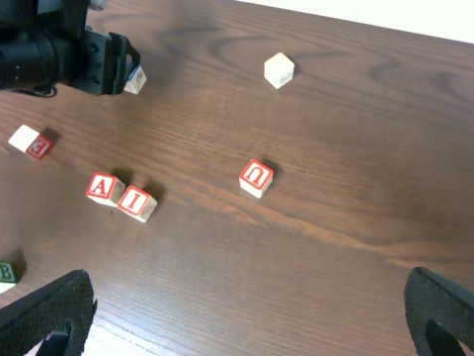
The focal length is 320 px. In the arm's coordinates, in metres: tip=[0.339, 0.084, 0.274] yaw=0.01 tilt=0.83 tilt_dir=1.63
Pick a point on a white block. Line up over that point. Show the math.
White block: at (278, 65)
Where the gripper would land: (258, 308)
Offset right in the image ~ 0.031 m
Offset up in the image ~ 0.306 m
Image right, in the arm's axes = (cos(yaw), sin(yaw)) = (cos(0.01), sin(0.01)) = (1.000, 0.010)
Image up, in the arm's axes = (-sin(yaw), cos(yaw)) = (-0.010, 1.000)
Move = offset right * image right + offset up * image up = 0.031 * (1.000, 0.010) + 0.306 * (-0.010, 1.000) = (0.028, 0.306) m
Goal = tip + move = (0.339, 0.084) + (0.028, 0.306) = (0.367, 0.390) m
Distance to move = sqrt(0.028**2 + 0.306**2) = 0.307 m
Lined up before moving (within 0.02 m)? 0.307 >= 0.02, so no
